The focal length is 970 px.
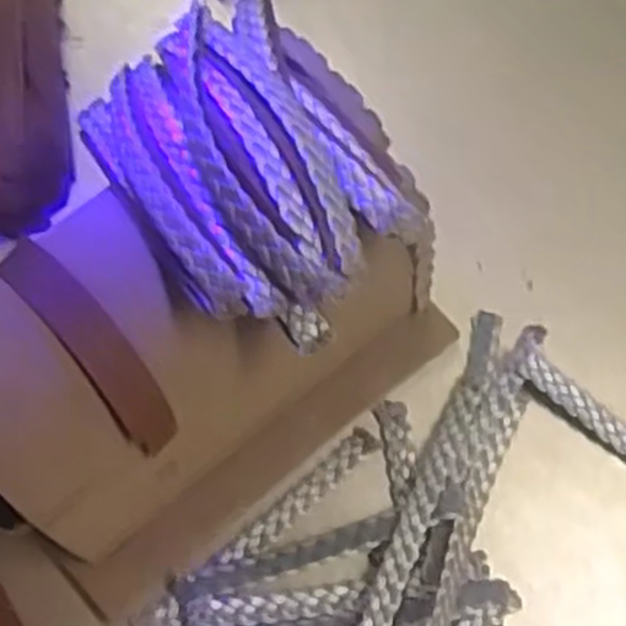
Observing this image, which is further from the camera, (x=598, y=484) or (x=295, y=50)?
(x=598, y=484)

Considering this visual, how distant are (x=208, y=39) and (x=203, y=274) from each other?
0.094 metres

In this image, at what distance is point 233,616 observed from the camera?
16.56 inches

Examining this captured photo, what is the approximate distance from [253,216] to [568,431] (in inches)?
8.13

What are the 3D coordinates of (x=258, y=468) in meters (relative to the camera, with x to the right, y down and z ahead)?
(-0.025, 0.070, 0.437)

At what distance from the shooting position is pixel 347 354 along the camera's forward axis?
44.3cm

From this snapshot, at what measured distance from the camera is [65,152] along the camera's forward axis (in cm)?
48.1

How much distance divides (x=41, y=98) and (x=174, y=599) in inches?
9.66

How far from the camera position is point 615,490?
45.1 cm

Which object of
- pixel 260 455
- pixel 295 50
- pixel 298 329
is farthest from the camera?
pixel 260 455

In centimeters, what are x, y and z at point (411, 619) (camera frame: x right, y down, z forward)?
(4.4, 13.5, 42.0)

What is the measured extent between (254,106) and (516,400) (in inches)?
7.61

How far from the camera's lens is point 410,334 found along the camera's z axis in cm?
45.5

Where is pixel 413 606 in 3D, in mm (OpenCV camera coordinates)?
(44, 130, 421)

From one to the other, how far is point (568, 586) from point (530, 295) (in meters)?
0.141

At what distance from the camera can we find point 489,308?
478 mm

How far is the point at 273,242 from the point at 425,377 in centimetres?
15.1

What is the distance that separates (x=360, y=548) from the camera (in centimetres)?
43.2

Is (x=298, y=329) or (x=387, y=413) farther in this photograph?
(x=387, y=413)

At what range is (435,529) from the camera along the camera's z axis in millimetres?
433

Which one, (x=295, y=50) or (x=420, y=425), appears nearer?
(x=295, y=50)

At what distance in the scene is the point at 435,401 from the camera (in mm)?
460

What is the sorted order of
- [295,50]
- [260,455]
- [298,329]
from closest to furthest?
[298,329]
[295,50]
[260,455]
